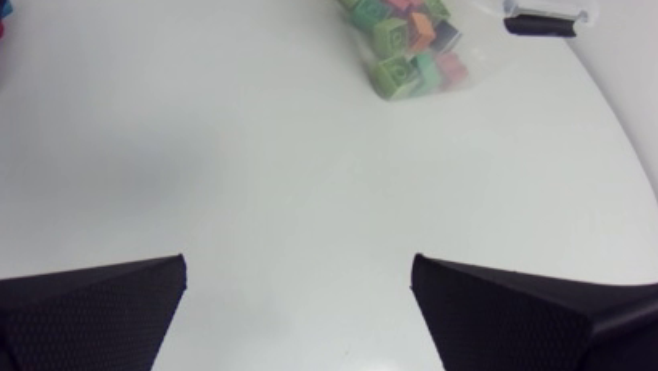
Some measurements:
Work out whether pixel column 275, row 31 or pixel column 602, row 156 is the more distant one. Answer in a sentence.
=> I'd go with pixel column 602, row 156.
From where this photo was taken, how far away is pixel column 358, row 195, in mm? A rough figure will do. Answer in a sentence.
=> Its depth is about 306 millimetres.
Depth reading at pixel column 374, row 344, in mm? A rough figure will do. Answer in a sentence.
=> I'd say 271 millimetres.
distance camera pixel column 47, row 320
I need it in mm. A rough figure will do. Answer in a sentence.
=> The camera is 42 millimetres from pixel column 47, row 320.
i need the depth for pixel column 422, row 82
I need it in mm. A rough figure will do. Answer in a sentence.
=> Its depth is about 312 millimetres.
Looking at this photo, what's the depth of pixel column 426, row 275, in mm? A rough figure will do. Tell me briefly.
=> Roughly 98 millimetres from the viewpoint.
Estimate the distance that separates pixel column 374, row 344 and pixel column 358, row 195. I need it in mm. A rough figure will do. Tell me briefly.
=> 124 millimetres or so.
